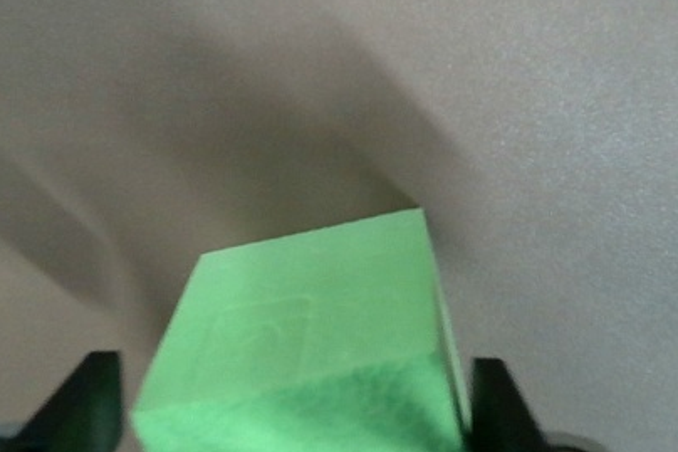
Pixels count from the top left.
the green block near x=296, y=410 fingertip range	57mm
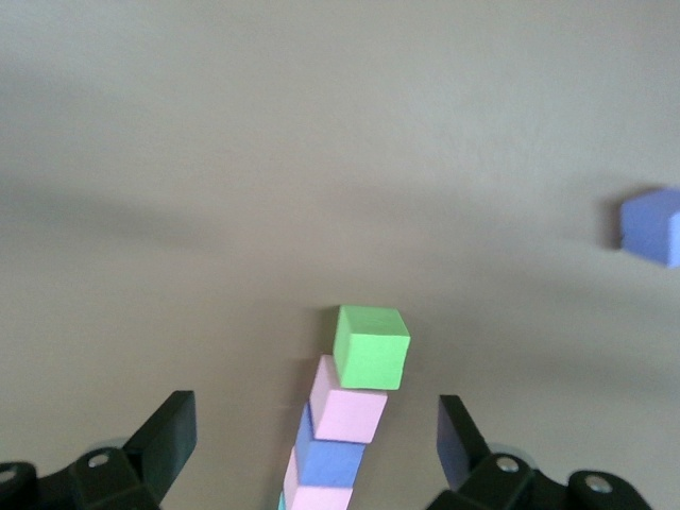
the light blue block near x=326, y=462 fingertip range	289mm
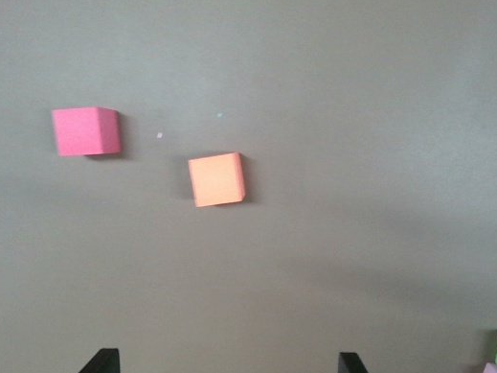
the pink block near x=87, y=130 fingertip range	425mm
